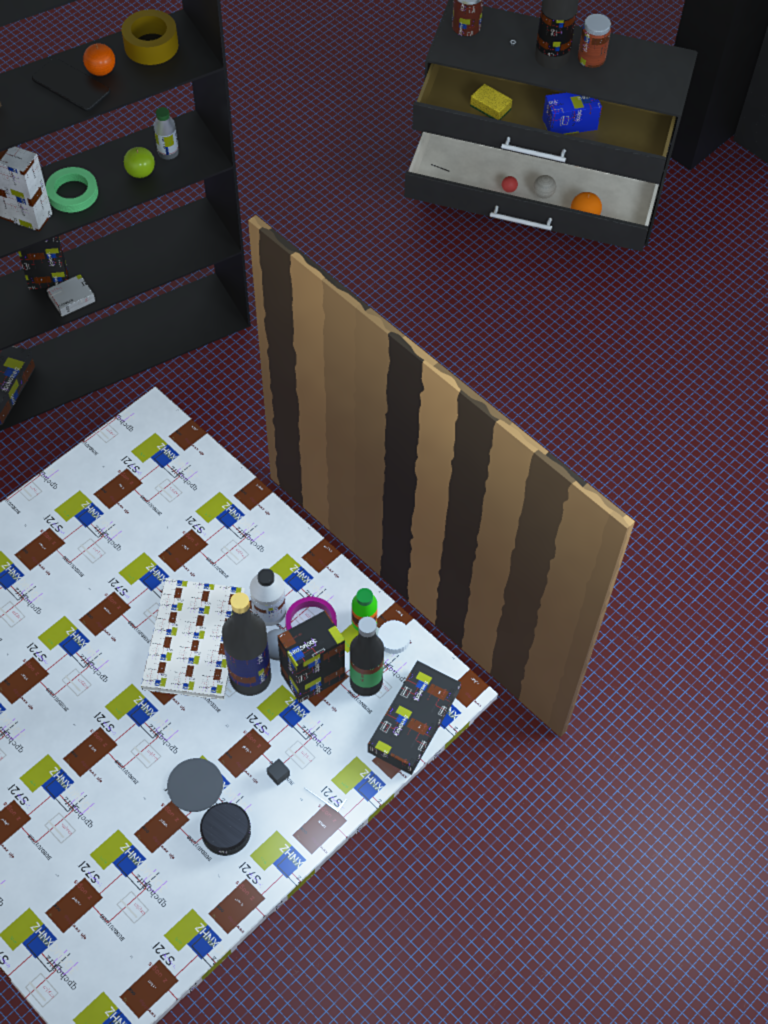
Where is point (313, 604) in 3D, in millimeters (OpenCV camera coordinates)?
(-130, 171, 2765)

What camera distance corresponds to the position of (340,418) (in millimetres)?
3172

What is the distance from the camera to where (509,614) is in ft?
10.382

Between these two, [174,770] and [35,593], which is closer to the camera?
[174,770]

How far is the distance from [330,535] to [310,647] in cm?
109.9

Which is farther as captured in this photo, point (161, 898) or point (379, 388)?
point (379, 388)

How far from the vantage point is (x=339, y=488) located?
3.426 metres

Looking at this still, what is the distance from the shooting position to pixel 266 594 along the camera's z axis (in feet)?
8.736

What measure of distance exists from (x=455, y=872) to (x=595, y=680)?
0.563 meters

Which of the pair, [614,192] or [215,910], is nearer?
[215,910]

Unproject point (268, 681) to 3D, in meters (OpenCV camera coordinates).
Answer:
(-0.207, 0.303, 2.679)

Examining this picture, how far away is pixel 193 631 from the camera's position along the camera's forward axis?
8.937 ft

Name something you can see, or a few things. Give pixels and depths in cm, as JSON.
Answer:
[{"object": "block", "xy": [278, 772], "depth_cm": 257.9}, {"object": "book", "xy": [190, 640], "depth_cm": 271.5}]

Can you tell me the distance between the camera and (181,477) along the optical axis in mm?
2911

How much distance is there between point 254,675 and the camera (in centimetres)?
261.0

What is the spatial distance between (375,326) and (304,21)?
2.115 m

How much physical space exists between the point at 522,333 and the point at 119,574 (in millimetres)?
1563

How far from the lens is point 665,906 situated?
319.5 centimetres
